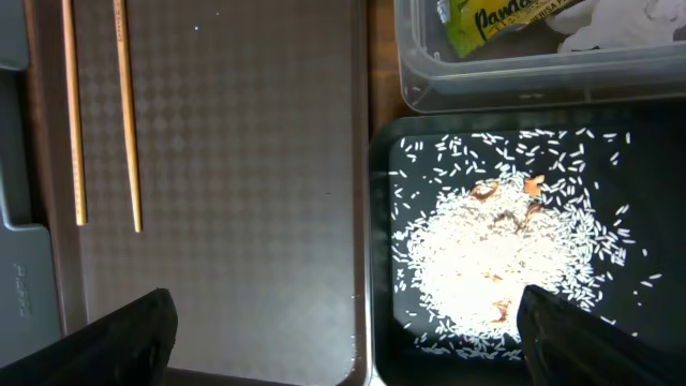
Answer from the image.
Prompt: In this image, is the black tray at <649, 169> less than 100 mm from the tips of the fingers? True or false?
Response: False.

